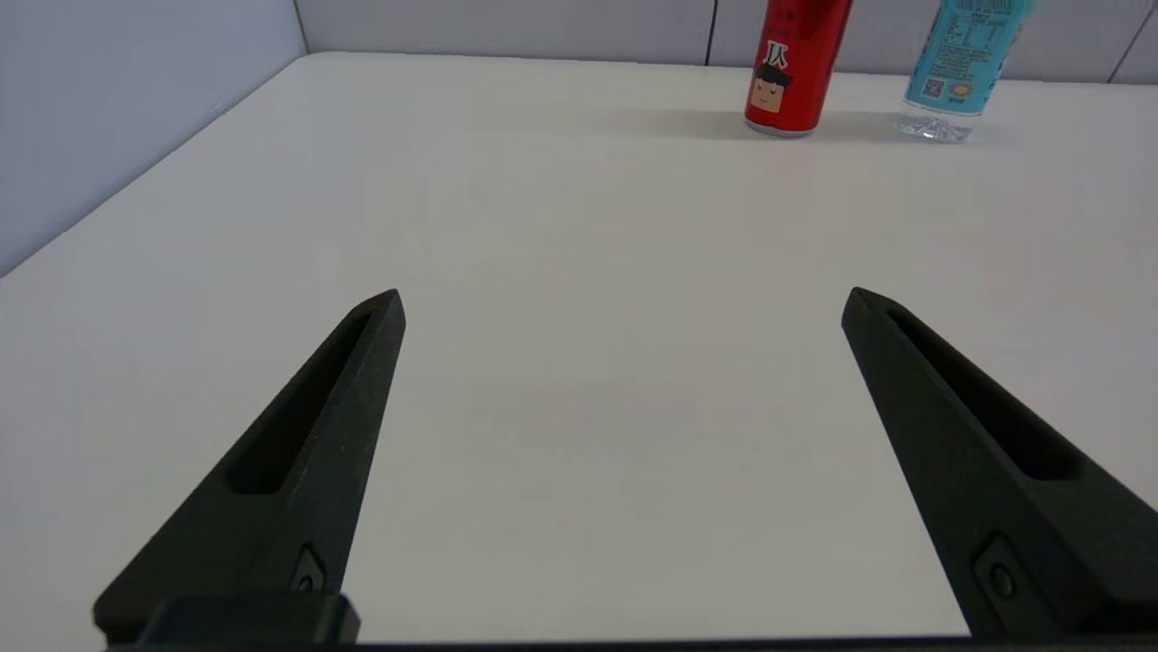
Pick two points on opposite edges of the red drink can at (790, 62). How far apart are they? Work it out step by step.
Real size: about 5.6 cm
Edge pixels: (757, 54), (832, 72)
Size in the image = sqrt((832 - 757)^2 + (72 - 54)^2) = 77 px
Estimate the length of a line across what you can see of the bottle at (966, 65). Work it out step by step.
Real size: about 5.6 cm
Edge pixels: (923, 48), (997, 78)
Size in the image = sqrt((997 - 923)^2 + (78 - 48)^2) = 80 px
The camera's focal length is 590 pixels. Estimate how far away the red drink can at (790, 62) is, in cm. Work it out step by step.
Depth = focal length * real size / size in the image = 590 * 5.6 / 77 = 42.9 cm
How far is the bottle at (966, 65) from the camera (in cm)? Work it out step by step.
Depth = focal length * real size / size in the image = 590 * 5.6 / 80 = 41.3 cm
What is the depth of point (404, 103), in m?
0.487
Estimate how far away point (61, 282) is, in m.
0.291
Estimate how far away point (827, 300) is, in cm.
29.8
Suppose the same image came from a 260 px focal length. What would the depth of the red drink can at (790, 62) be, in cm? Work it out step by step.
Depth = focal length * real size / size in the image = 260 * 5.6 / 77 = 18.9 cm
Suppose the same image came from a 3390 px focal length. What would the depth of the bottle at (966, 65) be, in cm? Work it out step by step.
Depth = focal length * real size / size in the image = 3390 * 5.6 / 80 = 237.3 cm
